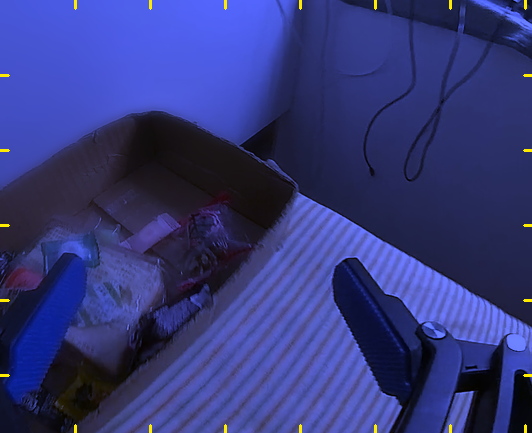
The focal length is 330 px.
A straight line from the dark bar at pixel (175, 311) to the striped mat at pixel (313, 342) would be 10.5 cm long.
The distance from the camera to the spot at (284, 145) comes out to 70.4 cm.
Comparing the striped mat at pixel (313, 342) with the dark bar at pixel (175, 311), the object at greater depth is the striped mat.
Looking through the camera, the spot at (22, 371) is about 5.8 cm away.
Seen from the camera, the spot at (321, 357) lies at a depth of 21.7 cm.
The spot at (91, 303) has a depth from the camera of 17.9 cm.
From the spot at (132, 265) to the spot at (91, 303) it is 3.5 cm.
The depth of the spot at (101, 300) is 18.1 cm.
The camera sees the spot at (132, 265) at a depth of 19.4 cm.
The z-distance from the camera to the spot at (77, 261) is 10.0 cm.
